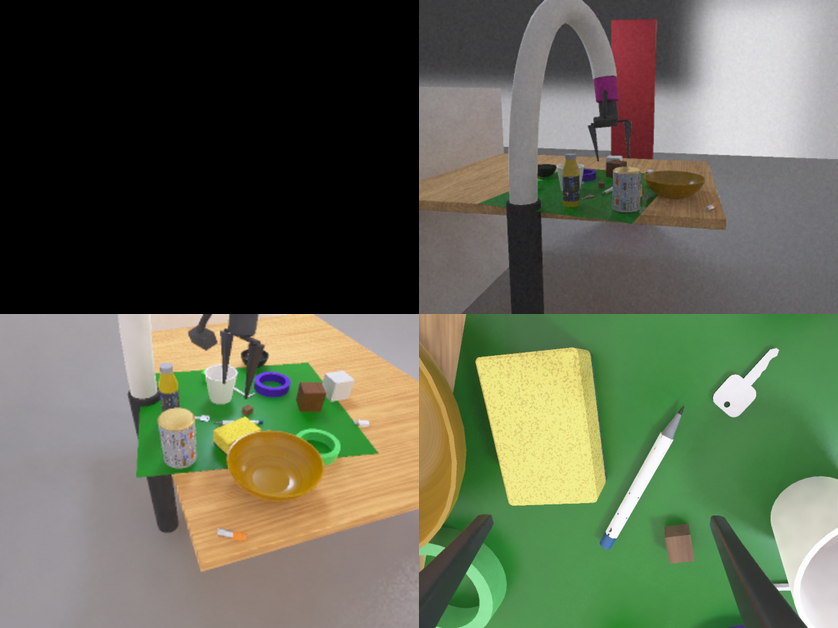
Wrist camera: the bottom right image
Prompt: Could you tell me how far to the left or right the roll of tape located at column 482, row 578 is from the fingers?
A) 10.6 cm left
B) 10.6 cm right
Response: A) 10.6 cm left

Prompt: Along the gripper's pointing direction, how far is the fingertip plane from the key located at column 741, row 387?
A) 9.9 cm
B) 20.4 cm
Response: A) 9.9 cm

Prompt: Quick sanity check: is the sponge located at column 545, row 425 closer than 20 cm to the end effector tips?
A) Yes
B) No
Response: A) Yes

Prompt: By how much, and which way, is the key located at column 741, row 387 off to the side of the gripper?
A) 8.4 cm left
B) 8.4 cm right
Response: B) 8.4 cm right

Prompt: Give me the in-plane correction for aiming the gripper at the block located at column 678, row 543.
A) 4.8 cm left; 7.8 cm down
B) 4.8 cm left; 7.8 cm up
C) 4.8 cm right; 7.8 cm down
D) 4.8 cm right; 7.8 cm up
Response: C) 4.8 cm right; 7.8 cm down

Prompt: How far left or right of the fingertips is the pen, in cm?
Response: 2.0 cm right

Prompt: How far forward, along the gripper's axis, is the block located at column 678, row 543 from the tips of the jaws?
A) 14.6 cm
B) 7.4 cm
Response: B) 7.4 cm

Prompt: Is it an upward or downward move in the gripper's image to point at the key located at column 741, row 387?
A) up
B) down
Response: A) up

